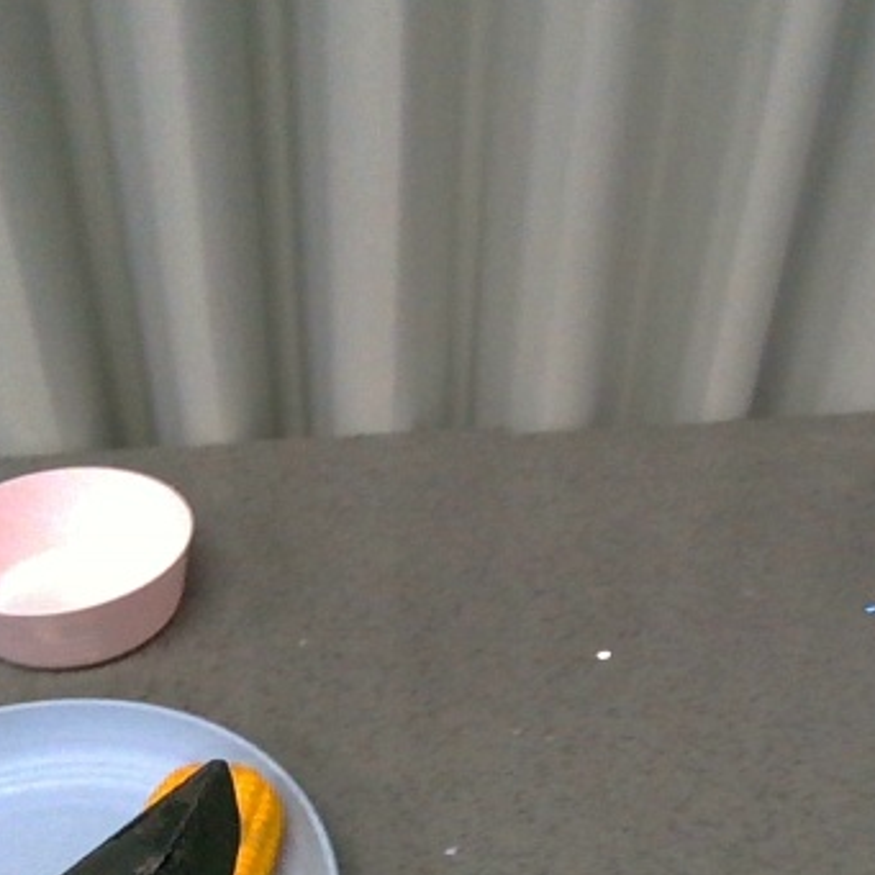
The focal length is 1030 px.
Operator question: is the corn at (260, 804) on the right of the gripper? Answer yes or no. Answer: no
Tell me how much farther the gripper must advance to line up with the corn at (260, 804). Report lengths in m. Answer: 0.199 m
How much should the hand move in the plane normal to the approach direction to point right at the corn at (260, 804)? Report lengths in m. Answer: left by 0.116 m, then down by 0.192 m
